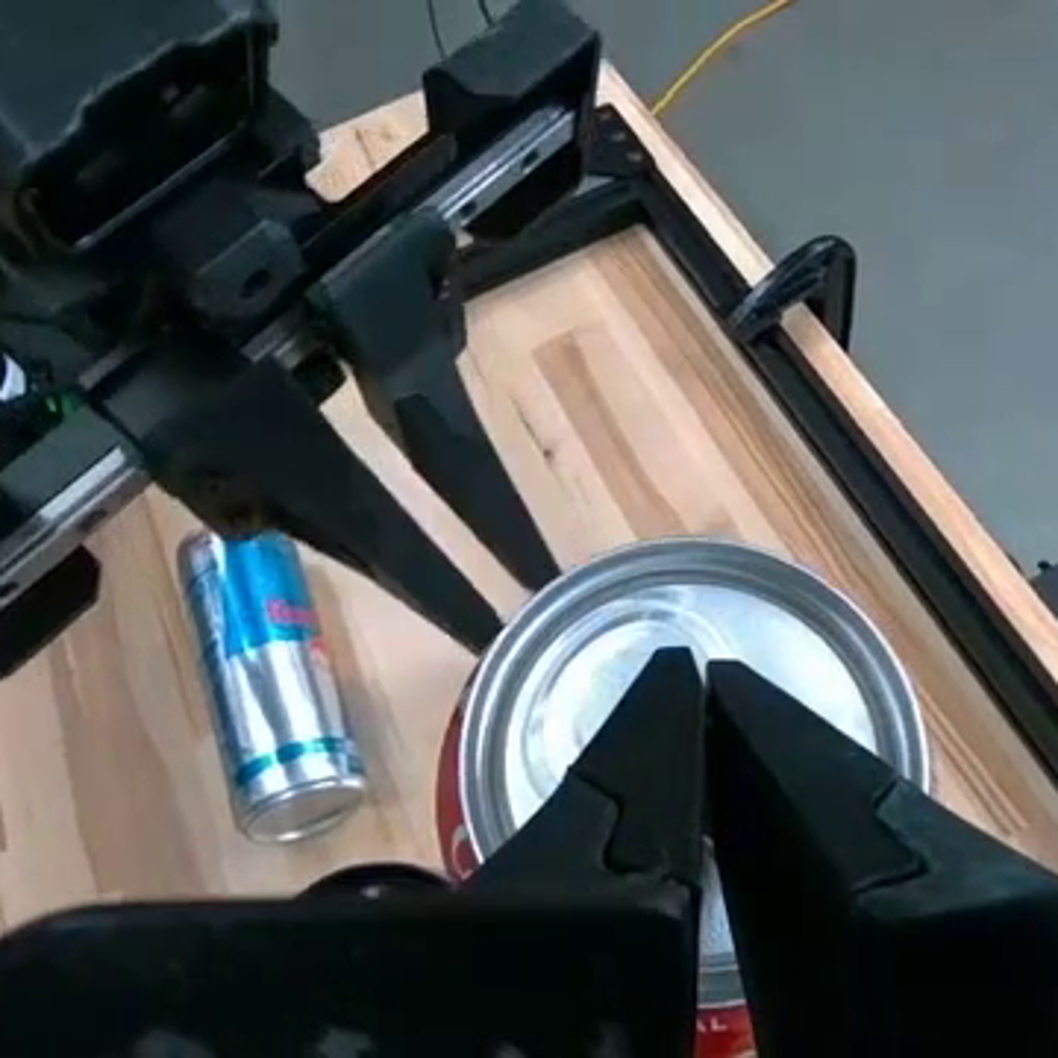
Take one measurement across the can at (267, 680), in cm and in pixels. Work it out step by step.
True span ~ 4.7 cm
Edge pixels: (210, 696), (327, 664)
Apparent span = sqrt((327 - 210)**2 + (696 - 664)**2) = 121 px
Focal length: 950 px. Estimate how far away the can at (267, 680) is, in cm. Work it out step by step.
Depth = focal length * true span / apparent span = 950 * 4.7 / 121 = 36.9 cm
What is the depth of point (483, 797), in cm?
11.0
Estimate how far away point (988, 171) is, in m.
1.699
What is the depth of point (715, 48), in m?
1.927
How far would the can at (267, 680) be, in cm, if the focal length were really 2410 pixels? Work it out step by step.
Depth = focal length * true span / apparent span = 2410 * 4.7 / 121 = 93.6 cm
